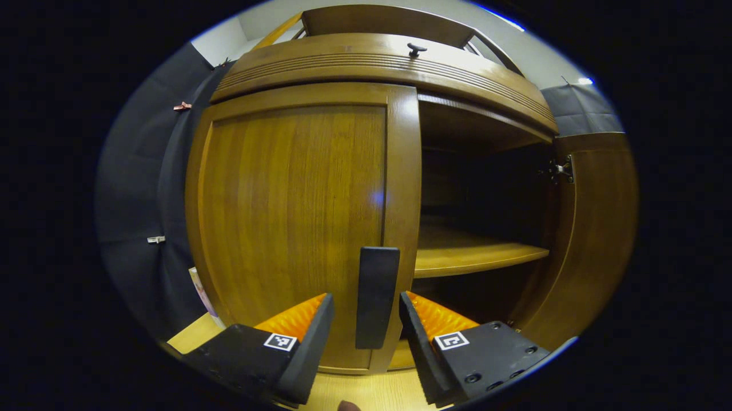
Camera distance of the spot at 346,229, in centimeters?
16.4 cm
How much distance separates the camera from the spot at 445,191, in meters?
0.496 m
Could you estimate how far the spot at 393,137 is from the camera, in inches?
6.1 in
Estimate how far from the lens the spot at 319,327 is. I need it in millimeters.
92 mm
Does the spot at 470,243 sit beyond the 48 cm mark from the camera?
no
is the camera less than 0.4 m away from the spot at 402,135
yes
